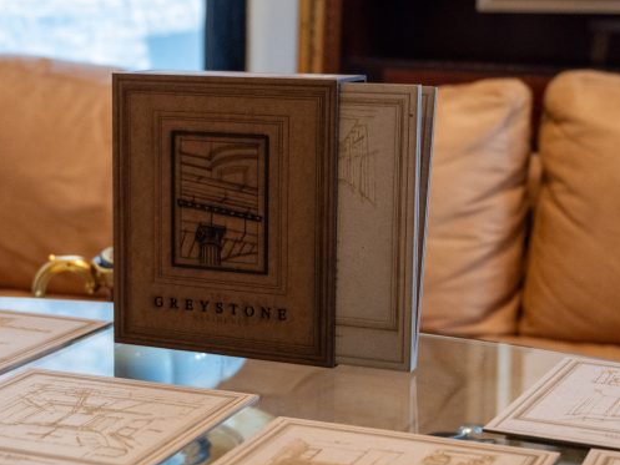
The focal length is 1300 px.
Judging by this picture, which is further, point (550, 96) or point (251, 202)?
point (550, 96)

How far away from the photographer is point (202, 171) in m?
1.05

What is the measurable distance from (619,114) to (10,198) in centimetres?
105

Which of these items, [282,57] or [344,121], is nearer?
[344,121]

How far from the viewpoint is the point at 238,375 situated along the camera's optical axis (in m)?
1.02

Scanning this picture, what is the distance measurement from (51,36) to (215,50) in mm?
485

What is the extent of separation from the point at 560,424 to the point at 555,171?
3.98 feet

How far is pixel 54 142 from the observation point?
2318 mm

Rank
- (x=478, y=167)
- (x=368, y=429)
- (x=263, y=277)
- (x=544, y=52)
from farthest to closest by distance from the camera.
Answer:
1. (x=544, y=52)
2. (x=478, y=167)
3. (x=263, y=277)
4. (x=368, y=429)

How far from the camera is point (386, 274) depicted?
40.5 inches

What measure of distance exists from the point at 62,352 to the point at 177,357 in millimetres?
98

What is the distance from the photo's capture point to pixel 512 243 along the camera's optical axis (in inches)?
84.2

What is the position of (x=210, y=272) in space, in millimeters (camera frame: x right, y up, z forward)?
(-81, -32, 1058)

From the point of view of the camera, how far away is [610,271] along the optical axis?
200 centimetres

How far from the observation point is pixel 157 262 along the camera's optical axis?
1.07 m

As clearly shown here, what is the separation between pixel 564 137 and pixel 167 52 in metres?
1.28

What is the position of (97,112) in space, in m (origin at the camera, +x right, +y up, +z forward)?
(-0.38, 0.22, 2.34)

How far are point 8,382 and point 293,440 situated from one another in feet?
0.83

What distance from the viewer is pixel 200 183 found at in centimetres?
106

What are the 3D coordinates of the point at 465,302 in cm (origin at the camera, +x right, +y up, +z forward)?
(24, -11, 207)

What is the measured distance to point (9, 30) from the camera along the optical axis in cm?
318

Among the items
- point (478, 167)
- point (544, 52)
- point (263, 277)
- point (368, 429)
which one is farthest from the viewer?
point (544, 52)
